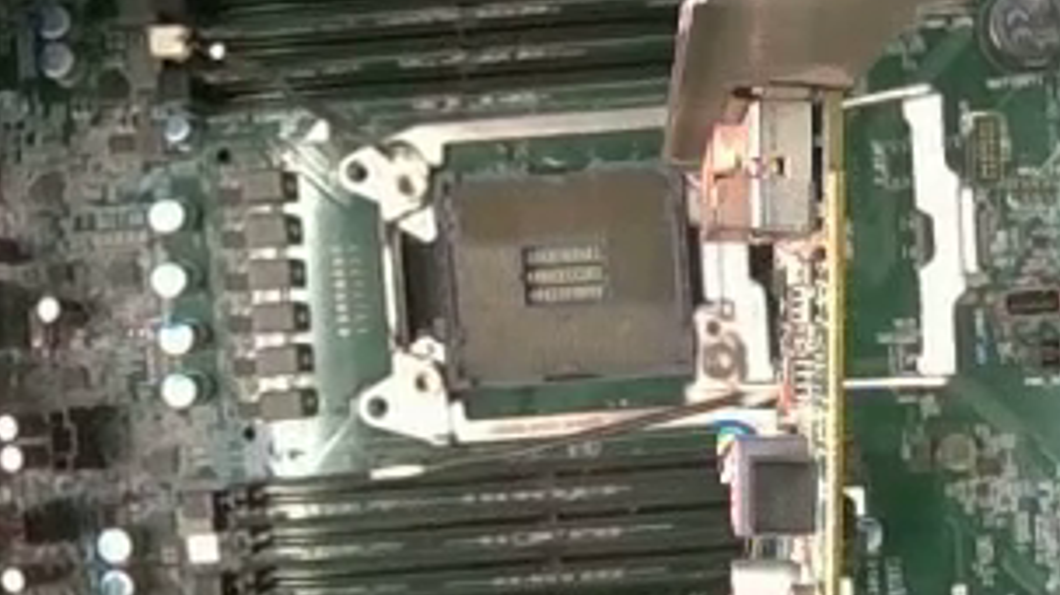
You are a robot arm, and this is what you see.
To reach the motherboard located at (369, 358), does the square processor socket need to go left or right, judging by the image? left
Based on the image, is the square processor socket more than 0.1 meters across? no
